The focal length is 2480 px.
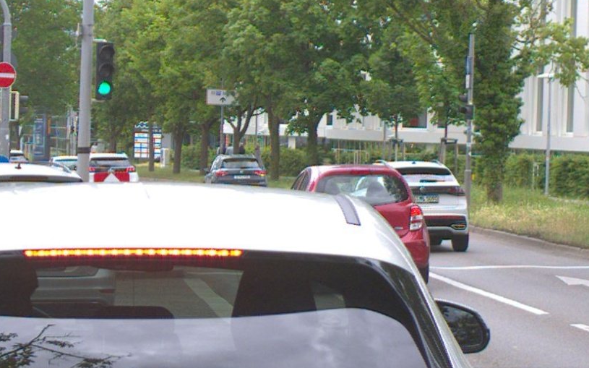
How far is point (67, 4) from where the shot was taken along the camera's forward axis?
6323 centimetres

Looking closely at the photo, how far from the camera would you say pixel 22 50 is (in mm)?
62544

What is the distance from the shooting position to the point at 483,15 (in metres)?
63.8

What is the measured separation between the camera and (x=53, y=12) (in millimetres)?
63873

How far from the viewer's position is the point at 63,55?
6333cm

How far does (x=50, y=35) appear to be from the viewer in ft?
205

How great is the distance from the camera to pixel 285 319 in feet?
15.4

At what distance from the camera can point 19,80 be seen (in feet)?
185

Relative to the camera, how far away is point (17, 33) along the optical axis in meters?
56.4
